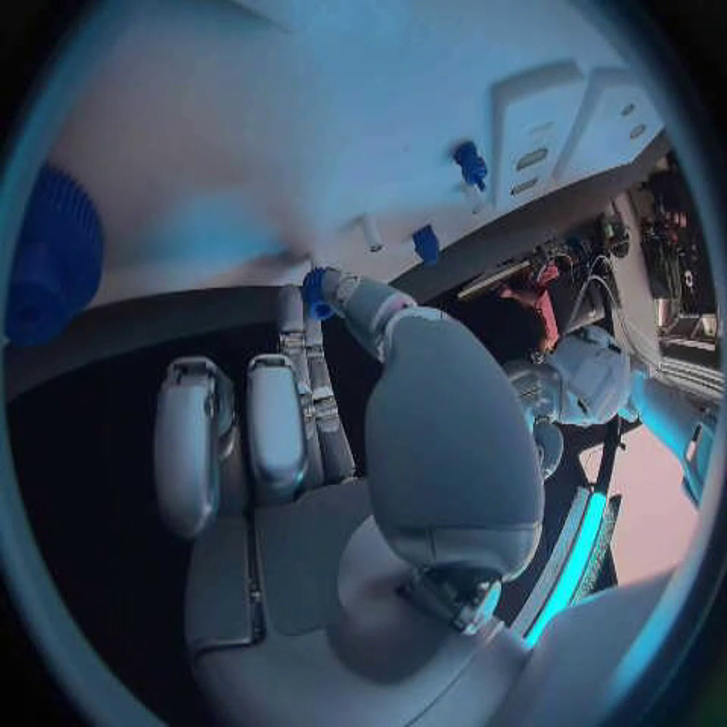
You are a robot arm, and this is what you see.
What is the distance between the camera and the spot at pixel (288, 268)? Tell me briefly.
13.6 cm from the camera.
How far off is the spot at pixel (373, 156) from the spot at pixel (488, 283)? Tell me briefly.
I'd say 160.6 cm.
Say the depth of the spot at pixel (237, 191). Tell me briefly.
About 6.0 cm.
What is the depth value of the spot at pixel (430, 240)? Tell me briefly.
It's 15.5 cm away.
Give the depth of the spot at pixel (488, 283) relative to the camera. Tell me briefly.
Approximately 129.5 cm.
